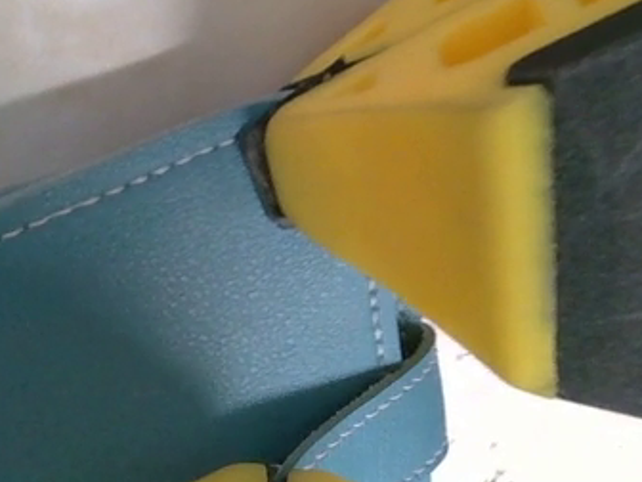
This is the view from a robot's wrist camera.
**what is distance of the point at 505,16 to the camera
(in millimetres)**
76 millimeters.

**what is distance of the point at 255,301 to the camera
(in millimetres)**
96 millimeters.

**Estimate the distance that separates the point at 4,50 and the point at 505,16. (in millimetres)**
54 millimeters.

**Is the distance from the camera to the point at 602,211 greater than the distance to the point at 213,312?**
No.

**Compute the depth of the point at 360,98 in camera coordinates. (in millimetres)**
77 millimeters.

